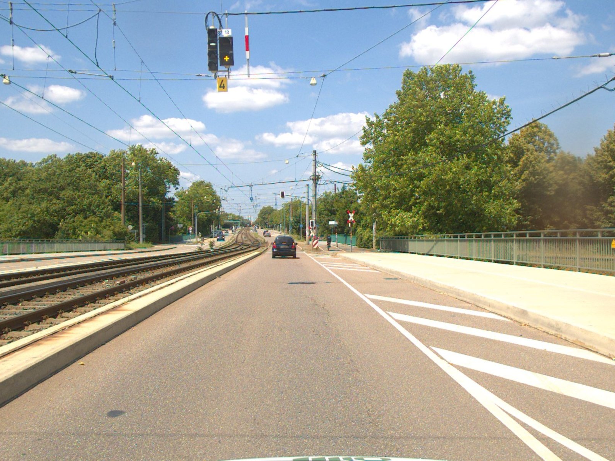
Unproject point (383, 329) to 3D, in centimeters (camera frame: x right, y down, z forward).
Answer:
(120, 148, 972)

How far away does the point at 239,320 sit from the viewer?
35.2 feet

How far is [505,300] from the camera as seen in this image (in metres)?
11.8

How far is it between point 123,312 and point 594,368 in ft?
22.5

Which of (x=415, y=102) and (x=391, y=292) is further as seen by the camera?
(x=415, y=102)

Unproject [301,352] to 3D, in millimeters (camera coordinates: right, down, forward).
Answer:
(-73, 1480, 7879)

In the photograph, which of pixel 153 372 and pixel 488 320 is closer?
pixel 153 372

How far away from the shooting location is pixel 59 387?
6046 mm

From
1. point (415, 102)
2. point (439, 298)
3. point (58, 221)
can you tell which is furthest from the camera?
point (58, 221)

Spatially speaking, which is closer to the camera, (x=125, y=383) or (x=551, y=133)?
(x=125, y=383)

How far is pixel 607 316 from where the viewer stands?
9293 mm

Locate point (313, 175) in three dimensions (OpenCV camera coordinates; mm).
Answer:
(672, -5827, 68636)

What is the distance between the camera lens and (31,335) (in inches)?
326

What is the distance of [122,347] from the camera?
7998 millimetres

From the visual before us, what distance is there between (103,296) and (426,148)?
122 ft

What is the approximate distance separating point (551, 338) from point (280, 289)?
8762mm

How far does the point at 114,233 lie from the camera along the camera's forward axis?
7934 cm

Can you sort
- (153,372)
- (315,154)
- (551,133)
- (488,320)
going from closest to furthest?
(153,372)
(488,320)
(551,133)
(315,154)

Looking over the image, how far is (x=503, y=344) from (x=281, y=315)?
421cm

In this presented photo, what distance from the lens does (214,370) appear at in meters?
6.69

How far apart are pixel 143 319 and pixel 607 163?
5200cm

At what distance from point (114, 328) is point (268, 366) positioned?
2.92 metres

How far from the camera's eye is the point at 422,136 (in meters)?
48.4
